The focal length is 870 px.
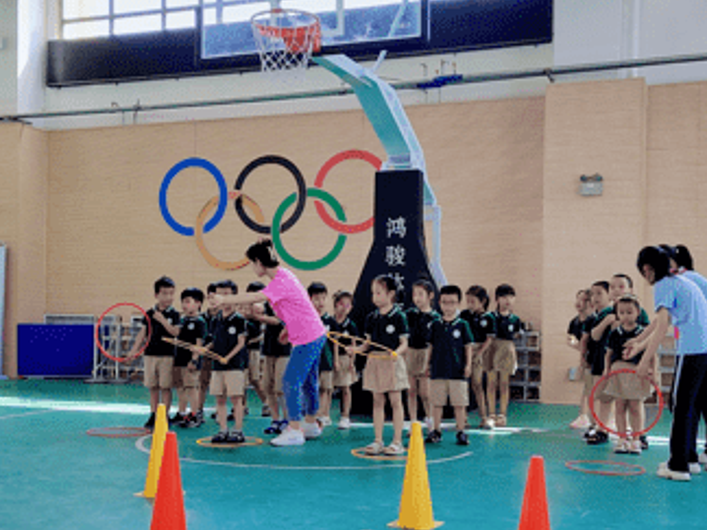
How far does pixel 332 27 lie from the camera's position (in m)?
14.1

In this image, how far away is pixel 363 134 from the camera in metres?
15.3

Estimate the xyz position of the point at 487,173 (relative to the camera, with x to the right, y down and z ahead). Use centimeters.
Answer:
(220, -150, 1463)

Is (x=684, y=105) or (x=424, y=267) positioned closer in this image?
(x=424, y=267)

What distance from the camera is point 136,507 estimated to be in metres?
5.76

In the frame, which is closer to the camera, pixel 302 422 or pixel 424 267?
pixel 302 422

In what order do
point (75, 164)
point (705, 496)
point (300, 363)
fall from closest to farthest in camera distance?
point (705, 496) → point (300, 363) → point (75, 164)

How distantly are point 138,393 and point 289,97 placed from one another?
588 cm

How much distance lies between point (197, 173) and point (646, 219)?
7.92 meters

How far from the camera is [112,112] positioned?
1684 centimetres

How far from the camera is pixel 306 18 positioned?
1276 centimetres

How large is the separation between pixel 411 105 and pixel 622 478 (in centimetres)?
929

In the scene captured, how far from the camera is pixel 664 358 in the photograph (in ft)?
43.7

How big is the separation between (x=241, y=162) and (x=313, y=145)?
1.44 metres

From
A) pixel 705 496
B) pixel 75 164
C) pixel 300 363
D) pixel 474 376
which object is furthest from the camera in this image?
pixel 75 164

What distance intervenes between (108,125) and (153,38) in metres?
1.91

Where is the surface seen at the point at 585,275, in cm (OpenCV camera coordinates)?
(352, 18, 1340)

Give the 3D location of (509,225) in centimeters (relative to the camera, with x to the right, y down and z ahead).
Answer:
(254, -63, 1443)

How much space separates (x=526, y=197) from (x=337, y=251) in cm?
337

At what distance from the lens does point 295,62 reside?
13075 mm

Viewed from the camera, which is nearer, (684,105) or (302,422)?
(302,422)

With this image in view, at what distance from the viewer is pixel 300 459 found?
7.83 m

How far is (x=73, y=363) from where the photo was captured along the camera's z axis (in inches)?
640
